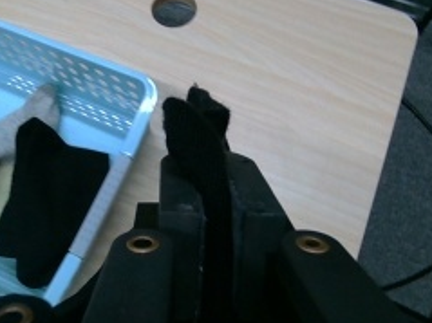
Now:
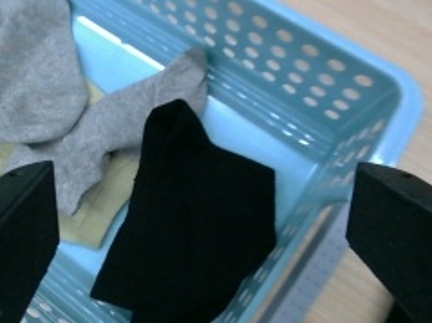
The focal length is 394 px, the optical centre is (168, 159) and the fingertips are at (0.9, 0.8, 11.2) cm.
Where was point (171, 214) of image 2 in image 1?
[36, 191]
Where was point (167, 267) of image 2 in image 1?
[35, 224]
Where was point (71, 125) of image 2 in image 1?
out of view
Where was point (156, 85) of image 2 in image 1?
[22, 112]
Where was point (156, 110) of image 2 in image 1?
[21, 128]
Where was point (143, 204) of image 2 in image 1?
[17, 189]
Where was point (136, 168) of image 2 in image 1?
[13, 168]
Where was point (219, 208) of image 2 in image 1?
[69, 183]
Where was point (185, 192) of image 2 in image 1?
[45, 176]
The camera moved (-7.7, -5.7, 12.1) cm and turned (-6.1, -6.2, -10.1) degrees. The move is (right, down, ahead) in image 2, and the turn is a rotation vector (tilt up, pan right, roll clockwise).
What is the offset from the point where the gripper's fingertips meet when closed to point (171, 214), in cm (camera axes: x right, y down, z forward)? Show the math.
In image 1: (36, 191)
Lens distortion: small
Corrected for the turn = (36, 191) rotated by (6.1, 6.2, 10.1) degrees = (82, 130)
Disparity in x = 82 - 171 = -89 px
Pixels from centre = 82 - 168 = -86 px
Depth = (focal length × move right - pixels from centre × move ahead) / disparity = (394 × (-7.7) - (-86) × 12.1) / (-89) = (-3033.8 - (-1040.6)) / (-89) = -1993.2 / (-89) = 22.4 cm
Right of the camera = (x - centre x) × depth / focal length = (171 - 168) × 22.4 / 394 = 0.2 cm
Down from the camera = (y - centre y) × depth / focal length = (214 - 159) × 22.4 / 394 = 3.1 cm
From the fingertips = (right, down, depth) - fingertips = (0.2, 3.1, 22.4) - (0.9, 0.8, 11.2) = (-0.7, 2.3, 11.2) cm
Is that point where the fingertips would close? no
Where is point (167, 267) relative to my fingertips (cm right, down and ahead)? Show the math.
In image 1: (35, 224)
Lens distortion: small
Corrected for the turn = (35, 224) rotated by (6.1, 6.2, 10.1) degrees = (76, 161)
Disparity in y = 161 - 267 = -106 px
Pixels from centre = 161 - 159 = 2 px
Depth = (focal length × move down - pixels from centre × move ahead) / disparity = (394 × (-5.7) - 2 × 12.1) / (-106) = (-2245.8 - 24.2) / (-106) = -2270 / (-106) = 21.4 cm
Right of the camera = (x - centre x) × depth / focal length = (167 - 168) × 21.4 / 394 = -0.1 cm
Down from the camera = (y - centre y) × depth / focal length = (267 - 159) × 21.4 / 394 = 5.9 cm
From the fingertips = (right, down, depth) - fingertips = (-0.1, 5.9, 21.4) - (0.9, 0.8, 11.2) = (-1.0, 5.1, 10.2) cm
Is that point where the fingertips would close? no
